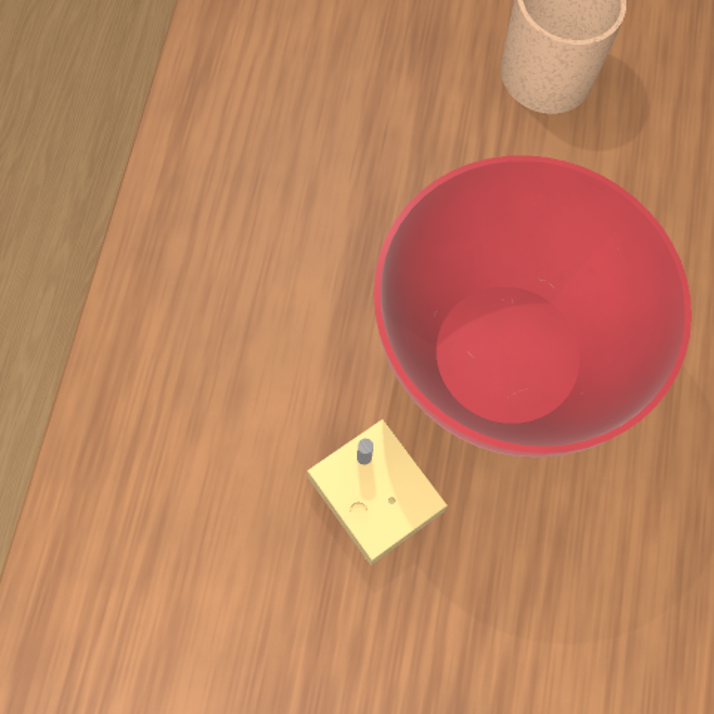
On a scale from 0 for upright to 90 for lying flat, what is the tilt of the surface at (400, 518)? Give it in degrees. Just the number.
90

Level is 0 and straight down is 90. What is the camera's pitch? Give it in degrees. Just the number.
70

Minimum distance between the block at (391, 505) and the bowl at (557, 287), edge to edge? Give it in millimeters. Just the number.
32

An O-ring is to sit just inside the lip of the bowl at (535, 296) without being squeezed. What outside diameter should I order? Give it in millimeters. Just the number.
190

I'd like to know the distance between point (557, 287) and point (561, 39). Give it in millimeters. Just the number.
173

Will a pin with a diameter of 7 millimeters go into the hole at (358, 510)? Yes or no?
Yes.

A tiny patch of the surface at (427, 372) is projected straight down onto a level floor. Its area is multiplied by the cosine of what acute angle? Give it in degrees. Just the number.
58

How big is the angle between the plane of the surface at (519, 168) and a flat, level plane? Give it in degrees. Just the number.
82

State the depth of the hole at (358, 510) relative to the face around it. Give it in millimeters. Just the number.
3

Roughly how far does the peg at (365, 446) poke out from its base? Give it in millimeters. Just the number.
29

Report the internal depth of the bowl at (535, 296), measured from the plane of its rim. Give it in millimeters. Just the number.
103

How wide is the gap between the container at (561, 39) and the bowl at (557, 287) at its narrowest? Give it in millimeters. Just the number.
105

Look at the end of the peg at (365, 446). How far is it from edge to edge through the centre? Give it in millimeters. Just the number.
10

